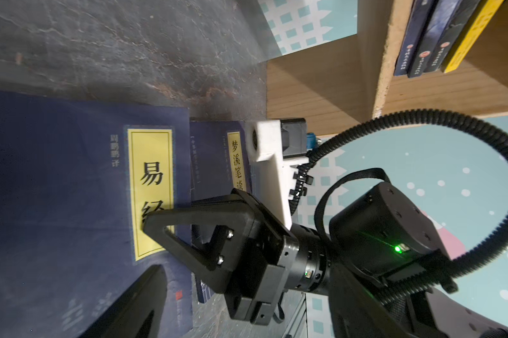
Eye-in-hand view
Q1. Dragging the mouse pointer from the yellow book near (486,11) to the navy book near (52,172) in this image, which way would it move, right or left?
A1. left

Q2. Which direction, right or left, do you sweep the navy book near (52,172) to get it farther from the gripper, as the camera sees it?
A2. left

